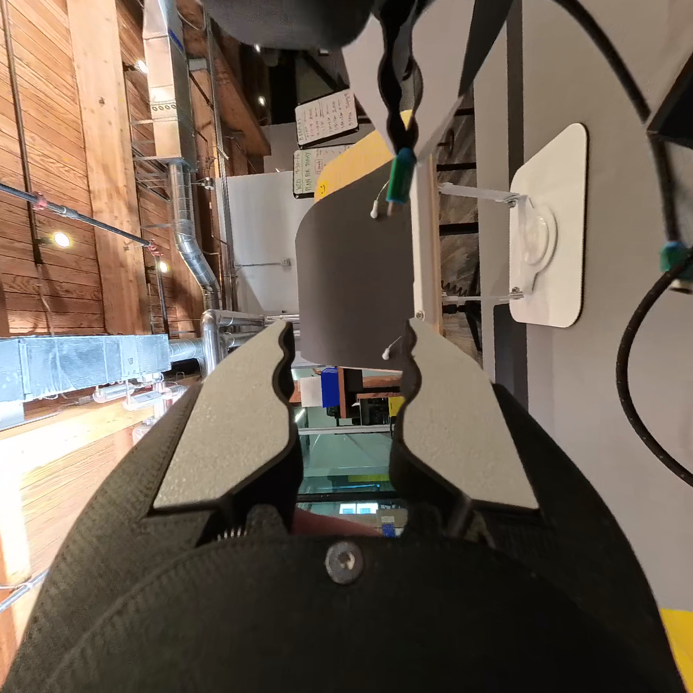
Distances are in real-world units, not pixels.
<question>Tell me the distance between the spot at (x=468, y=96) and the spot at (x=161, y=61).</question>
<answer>Around 293 centimetres</answer>
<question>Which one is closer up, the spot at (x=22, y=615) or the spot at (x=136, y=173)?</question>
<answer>The spot at (x=22, y=615)</answer>
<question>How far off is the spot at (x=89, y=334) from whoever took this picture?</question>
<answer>Around 285 centimetres</answer>
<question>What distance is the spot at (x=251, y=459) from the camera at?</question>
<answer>Around 7 centimetres</answer>
